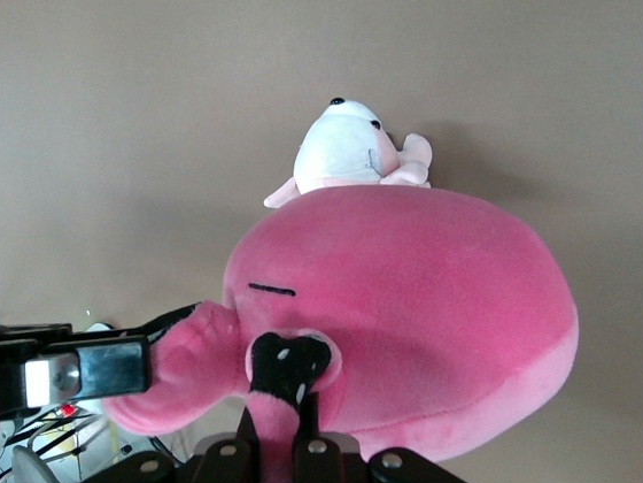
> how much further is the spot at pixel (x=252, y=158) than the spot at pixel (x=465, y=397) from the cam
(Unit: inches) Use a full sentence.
With the spot at pixel (x=465, y=397) set to zero depth, the spot at pixel (x=252, y=158) sits at 19.2 inches.
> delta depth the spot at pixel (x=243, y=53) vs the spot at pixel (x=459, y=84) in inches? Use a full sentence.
The depth gap between the spot at pixel (x=459, y=84) and the farther spot at pixel (x=243, y=53) is 5.5 inches.
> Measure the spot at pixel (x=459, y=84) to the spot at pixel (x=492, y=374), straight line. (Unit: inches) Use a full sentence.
A string stretched from the spot at pixel (x=459, y=84) to the spot at pixel (x=492, y=374) would measure 15.4 inches.
